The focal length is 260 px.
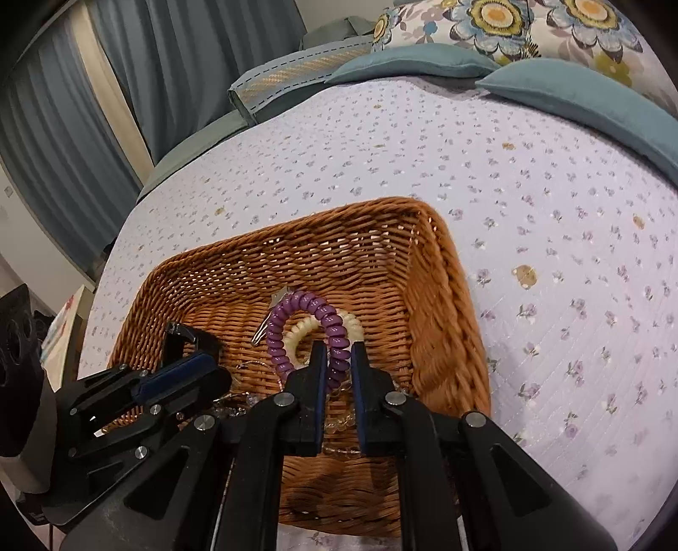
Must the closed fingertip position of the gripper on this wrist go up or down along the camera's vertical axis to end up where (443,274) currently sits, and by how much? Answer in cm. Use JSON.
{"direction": "up", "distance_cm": 4.0}

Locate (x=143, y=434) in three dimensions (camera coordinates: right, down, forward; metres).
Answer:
(-0.086, 0.067, 0.076)

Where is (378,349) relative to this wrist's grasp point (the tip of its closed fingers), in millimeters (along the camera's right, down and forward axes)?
(26, 8, 37)

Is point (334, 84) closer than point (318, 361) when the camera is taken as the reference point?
No

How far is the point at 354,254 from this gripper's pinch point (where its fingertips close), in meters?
0.089

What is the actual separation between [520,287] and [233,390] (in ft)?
0.756

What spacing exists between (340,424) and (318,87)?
44.32 inches

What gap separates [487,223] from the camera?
0.695ft

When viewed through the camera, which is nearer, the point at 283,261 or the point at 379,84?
the point at 283,261

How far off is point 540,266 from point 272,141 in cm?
61.6

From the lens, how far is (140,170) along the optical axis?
1.458 m

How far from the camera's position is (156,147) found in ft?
4.721

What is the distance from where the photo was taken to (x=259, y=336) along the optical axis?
0.193 meters

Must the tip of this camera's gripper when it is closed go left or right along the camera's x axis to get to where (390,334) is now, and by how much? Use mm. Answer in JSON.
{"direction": "right", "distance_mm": 35}

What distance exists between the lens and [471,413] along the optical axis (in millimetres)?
67

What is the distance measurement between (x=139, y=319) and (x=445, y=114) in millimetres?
584

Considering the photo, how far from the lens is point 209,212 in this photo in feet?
1.361

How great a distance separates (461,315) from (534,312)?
0.306ft

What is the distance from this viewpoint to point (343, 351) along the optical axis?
0.117m

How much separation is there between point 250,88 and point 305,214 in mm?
878

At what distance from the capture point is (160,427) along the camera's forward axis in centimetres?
8.3

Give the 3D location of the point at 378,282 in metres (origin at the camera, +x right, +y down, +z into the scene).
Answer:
(0.031, 0.000, 0.202)

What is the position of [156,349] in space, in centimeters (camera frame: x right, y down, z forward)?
(-18.5, 6.8, 21.1)

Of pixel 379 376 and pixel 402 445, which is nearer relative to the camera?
pixel 402 445

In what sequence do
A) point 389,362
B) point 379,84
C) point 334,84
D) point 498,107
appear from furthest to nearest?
point 334,84
point 379,84
point 498,107
point 389,362

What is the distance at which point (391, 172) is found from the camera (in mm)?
311

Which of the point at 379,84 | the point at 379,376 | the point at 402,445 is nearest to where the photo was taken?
the point at 402,445
